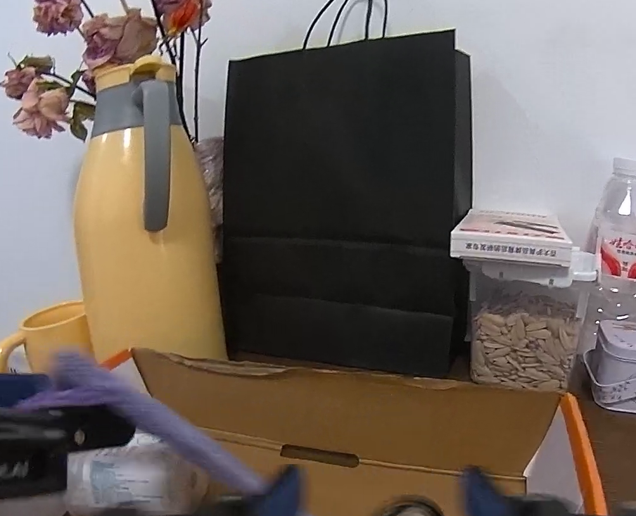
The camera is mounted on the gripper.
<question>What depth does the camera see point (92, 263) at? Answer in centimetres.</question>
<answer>about 40.2 centimetres</answer>
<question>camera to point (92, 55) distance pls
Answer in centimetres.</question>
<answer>about 42.5 centimetres</answer>
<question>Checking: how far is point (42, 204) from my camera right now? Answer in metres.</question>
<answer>about 0.838 metres</answer>
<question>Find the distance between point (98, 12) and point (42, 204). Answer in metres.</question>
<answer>about 0.388 metres</answer>
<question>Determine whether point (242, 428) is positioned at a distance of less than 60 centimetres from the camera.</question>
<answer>yes</answer>
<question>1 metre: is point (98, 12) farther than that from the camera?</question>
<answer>no</answer>
